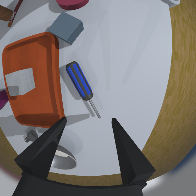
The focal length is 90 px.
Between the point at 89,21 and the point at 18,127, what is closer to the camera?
the point at 89,21

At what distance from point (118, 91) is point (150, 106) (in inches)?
3.73

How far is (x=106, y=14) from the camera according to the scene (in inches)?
4.78

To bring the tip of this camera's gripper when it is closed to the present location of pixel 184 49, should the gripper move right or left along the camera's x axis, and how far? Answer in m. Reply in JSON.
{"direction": "right", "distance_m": 1.105}

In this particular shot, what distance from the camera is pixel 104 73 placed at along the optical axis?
16.6cm

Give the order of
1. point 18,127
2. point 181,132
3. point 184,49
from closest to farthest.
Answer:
point 18,127
point 184,49
point 181,132

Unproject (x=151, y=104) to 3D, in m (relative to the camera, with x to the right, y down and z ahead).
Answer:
(0.128, 0.015, 0.200)

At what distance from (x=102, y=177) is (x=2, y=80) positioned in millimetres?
2510

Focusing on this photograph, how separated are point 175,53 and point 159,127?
3.365ft

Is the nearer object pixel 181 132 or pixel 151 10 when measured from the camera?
pixel 151 10

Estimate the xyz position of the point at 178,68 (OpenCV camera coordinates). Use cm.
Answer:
(99.7, -36.0, 79.5)

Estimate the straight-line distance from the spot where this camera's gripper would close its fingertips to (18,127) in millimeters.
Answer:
240

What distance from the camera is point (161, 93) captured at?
190mm

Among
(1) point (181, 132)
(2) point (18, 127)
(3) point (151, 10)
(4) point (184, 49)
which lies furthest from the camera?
(1) point (181, 132)

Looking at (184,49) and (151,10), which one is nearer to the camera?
(151,10)

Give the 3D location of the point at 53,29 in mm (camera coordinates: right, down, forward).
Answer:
(-64, -99, 97)

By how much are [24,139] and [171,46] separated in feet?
1.53

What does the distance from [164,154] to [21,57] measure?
273.0 cm

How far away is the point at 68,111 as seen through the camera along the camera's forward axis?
7.48 inches

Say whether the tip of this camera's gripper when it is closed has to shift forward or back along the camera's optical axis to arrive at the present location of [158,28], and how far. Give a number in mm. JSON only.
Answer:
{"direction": "back", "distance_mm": 23}

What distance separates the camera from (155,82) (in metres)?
0.18

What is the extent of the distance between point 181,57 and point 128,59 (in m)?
1.21

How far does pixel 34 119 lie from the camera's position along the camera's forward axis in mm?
190

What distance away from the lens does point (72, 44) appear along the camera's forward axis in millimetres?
141

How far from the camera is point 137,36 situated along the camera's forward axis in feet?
0.46

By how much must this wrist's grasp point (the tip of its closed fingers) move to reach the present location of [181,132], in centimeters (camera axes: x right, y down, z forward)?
(181.4, 70.9, 115.9)

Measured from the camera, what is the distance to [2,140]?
3.523ft
